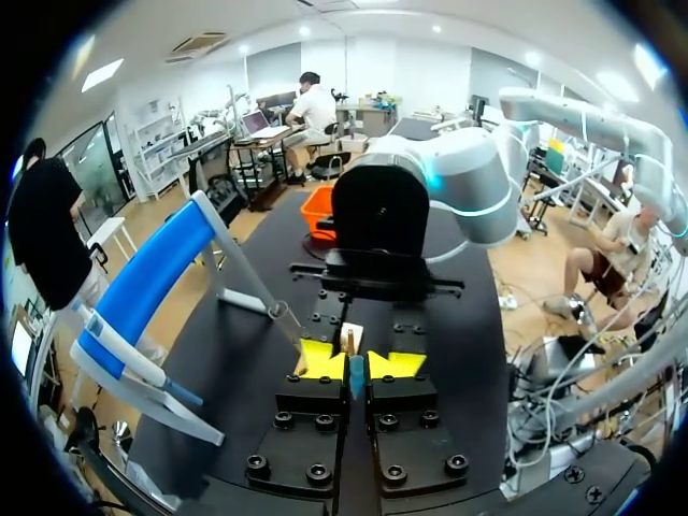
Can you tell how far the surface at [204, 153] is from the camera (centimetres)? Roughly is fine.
90

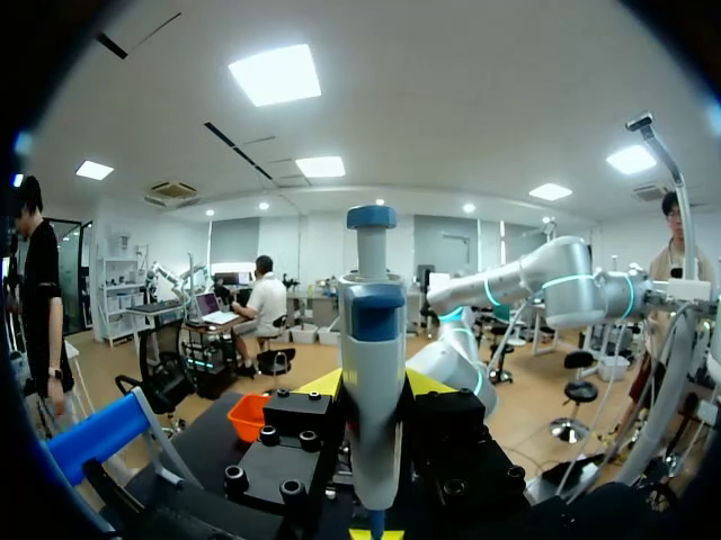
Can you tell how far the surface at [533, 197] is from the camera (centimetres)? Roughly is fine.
359

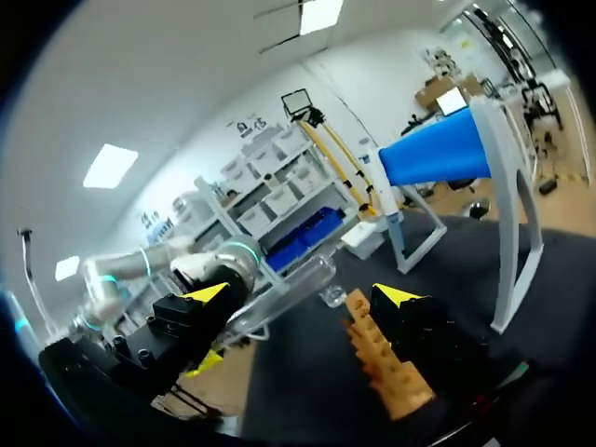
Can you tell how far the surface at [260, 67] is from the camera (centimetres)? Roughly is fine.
194

